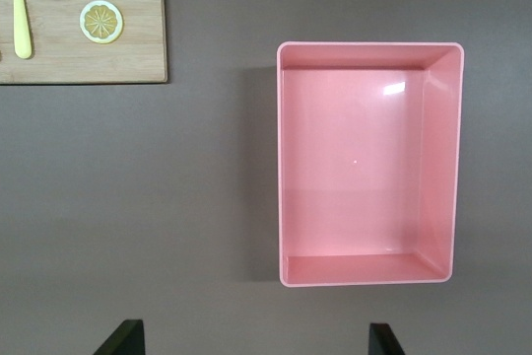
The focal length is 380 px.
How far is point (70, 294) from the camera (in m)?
0.612
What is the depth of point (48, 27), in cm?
54.3
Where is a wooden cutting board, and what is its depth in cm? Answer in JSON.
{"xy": [67, 56], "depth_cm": 55.1}
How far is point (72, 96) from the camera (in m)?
0.568
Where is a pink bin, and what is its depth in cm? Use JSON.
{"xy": [368, 110], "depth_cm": 59.0}
